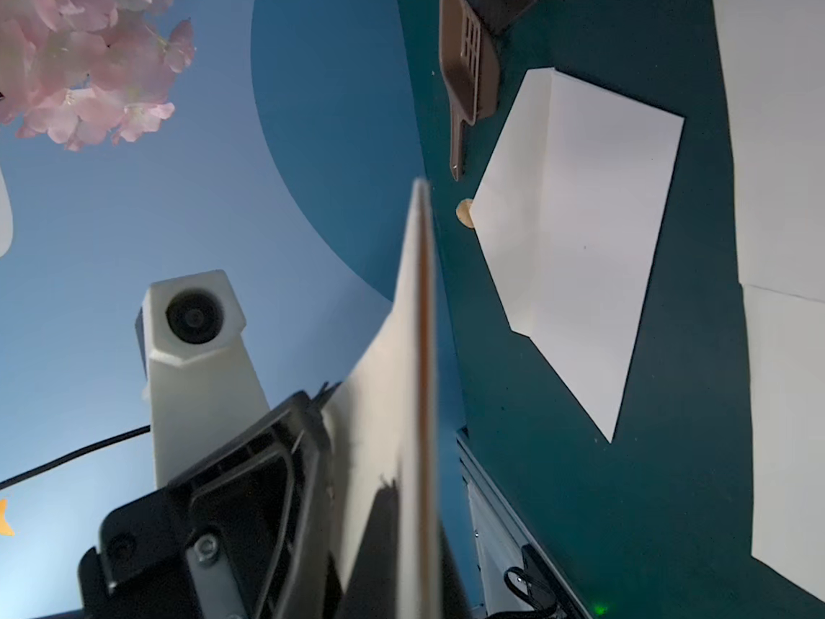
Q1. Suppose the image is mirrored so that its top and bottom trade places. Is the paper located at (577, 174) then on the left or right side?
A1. right

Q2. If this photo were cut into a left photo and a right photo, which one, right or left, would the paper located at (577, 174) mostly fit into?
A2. right

